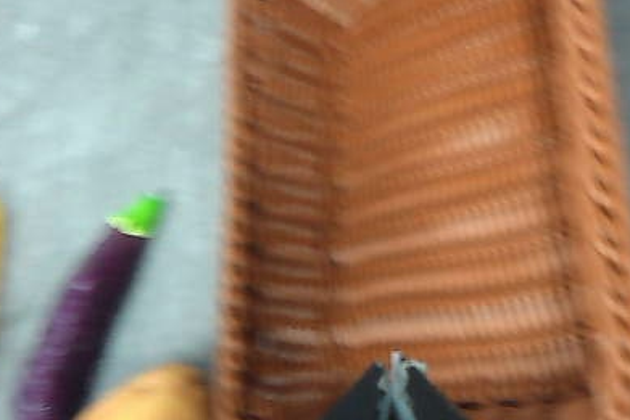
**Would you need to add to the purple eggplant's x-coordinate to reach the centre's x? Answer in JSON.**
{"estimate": "yes"}

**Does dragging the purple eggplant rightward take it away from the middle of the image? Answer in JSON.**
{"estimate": "no"}

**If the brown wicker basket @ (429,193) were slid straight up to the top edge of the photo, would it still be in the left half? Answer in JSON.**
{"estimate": "no"}

